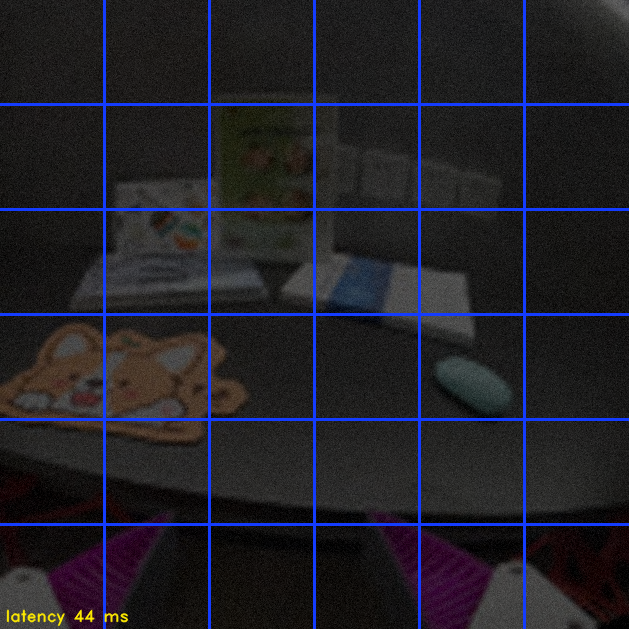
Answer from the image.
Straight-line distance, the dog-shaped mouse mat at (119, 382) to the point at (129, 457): 10.9 centimetres.
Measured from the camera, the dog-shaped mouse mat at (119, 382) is 39.7 centimetres away.
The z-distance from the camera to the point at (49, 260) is 72.8 centimetres.
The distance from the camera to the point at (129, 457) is 31.3 centimetres.
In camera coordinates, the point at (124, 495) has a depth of 29.5 centimetres.
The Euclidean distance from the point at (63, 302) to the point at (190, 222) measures 30.3 centimetres.
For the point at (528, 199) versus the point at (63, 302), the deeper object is the point at (528, 199).
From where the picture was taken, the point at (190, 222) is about 77.2 centimetres away.
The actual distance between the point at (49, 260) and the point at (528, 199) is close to 102.1 centimetres.
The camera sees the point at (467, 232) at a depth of 81.1 centimetres.
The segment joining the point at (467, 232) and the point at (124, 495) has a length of 77.8 centimetres.
